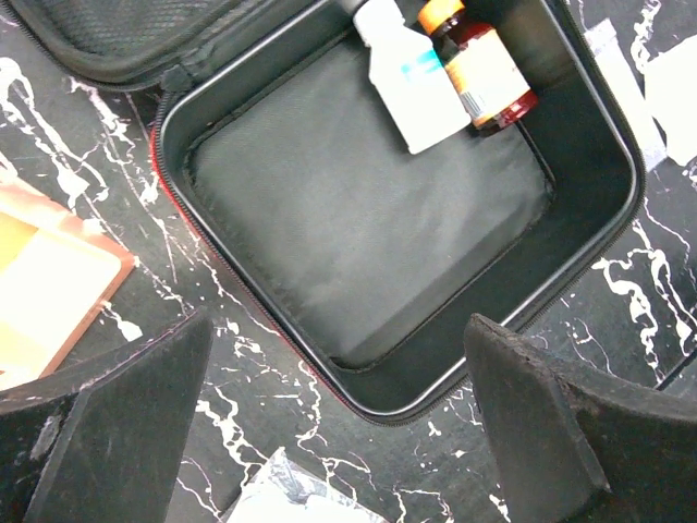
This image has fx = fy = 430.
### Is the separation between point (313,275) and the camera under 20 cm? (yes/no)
No.

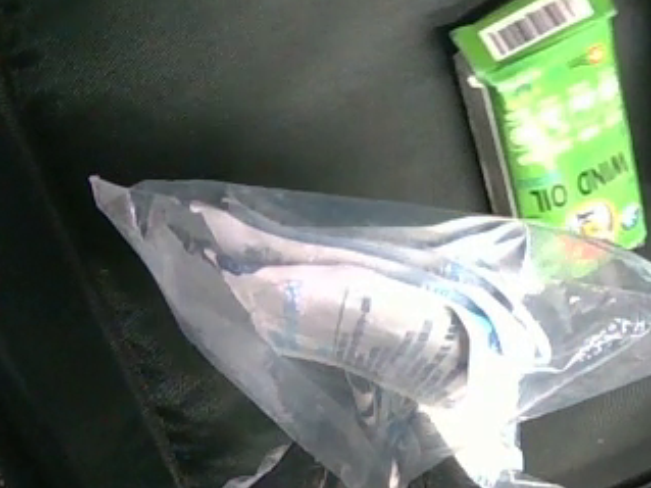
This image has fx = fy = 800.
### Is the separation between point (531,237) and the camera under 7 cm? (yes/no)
No.

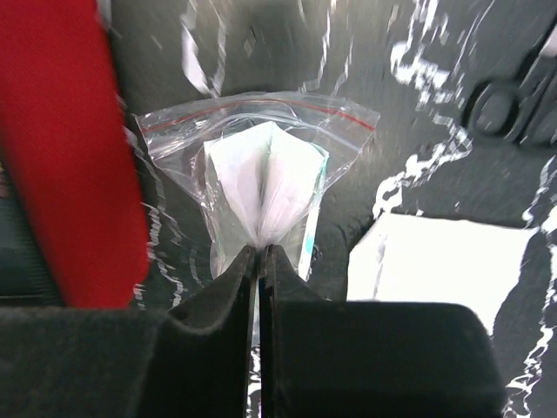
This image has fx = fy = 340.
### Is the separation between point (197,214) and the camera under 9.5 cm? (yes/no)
No.

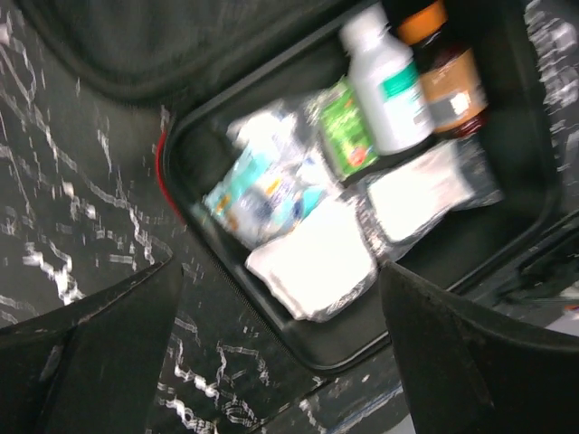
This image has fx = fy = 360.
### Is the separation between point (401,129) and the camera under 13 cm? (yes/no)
No.

